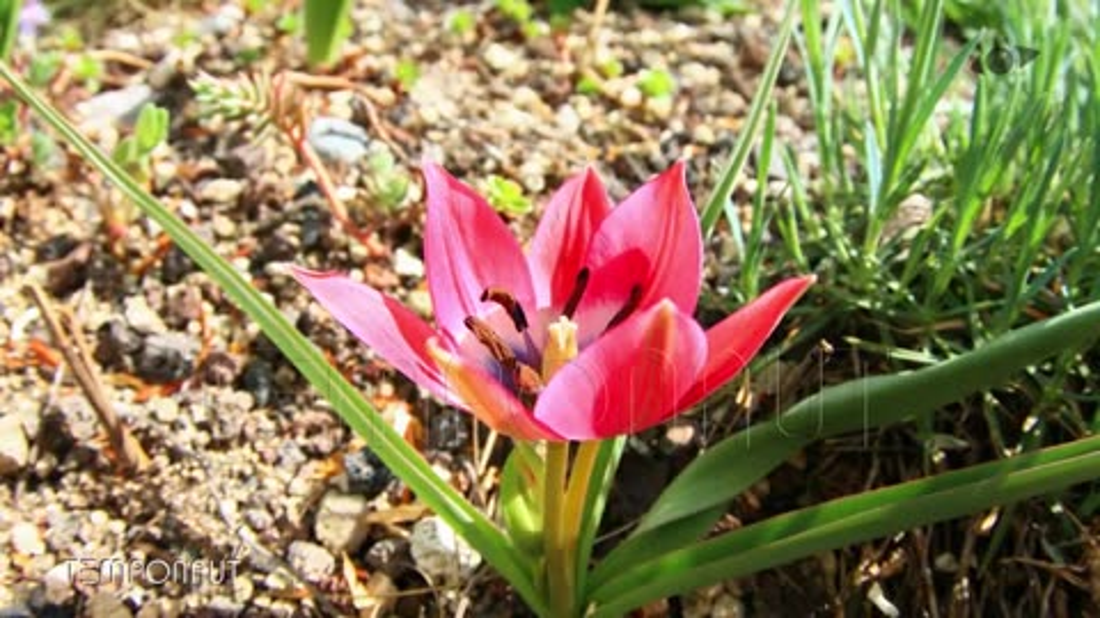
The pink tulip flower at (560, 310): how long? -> Approx. 6.7 centimeters
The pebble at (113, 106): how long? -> Approx. 1.4 centimeters
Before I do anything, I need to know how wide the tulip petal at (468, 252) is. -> Approx. 1.3 centimeters
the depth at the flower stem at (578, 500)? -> Approx. 31.5 centimeters
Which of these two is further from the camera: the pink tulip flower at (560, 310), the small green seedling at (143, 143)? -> The small green seedling
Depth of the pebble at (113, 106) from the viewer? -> Approx. 42.4 centimeters
